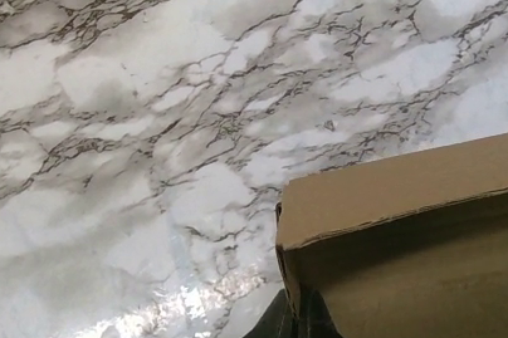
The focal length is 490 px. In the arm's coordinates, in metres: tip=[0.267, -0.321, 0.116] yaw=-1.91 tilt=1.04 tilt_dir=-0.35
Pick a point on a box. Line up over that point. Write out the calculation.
Box: pixel (489, 251)
Spot straight below the gripper: (306, 312)
Error right in the picture ≈ 0.059 m
Error up in the picture ≈ 0.017 m
Picture right, in the arm's axes = (cos(yaw), sin(yaw)) = (cos(-1.91), sin(-1.91)) = (-0.333, -0.943)
Picture up, in the arm's axes = (-sin(yaw), cos(yaw)) = (0.943, -0.333)
Move = error right · picture right + error up · picture up = 0.059 · (-0.333, -0.943) + 0.017 · (0.943, -0.333) = (-0.004, -0.061) m
New position = tip + move = (0.267, -0.321) + (-0.004, -0.061) = (0.263, -0.382) m
Length of the move = √((-0.004)² + (-0.061)²) = 0.061 m
Lined up already (within 0.02 m)? 0.061 ≥ 0.02, so no
